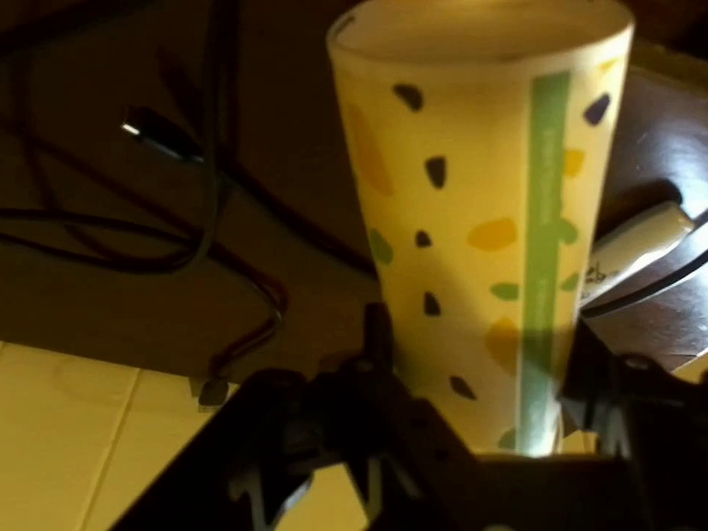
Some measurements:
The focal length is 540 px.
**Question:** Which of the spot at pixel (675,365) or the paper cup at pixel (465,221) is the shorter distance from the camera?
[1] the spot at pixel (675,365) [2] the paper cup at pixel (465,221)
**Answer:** 2

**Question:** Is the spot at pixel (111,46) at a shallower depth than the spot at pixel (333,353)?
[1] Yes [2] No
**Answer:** 1

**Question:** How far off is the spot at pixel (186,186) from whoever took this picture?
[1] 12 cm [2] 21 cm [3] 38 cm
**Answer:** 2

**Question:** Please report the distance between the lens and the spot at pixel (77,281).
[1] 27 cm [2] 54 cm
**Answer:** 1

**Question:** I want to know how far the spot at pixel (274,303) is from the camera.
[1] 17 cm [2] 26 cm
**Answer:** 2

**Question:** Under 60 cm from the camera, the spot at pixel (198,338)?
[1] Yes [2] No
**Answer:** 1

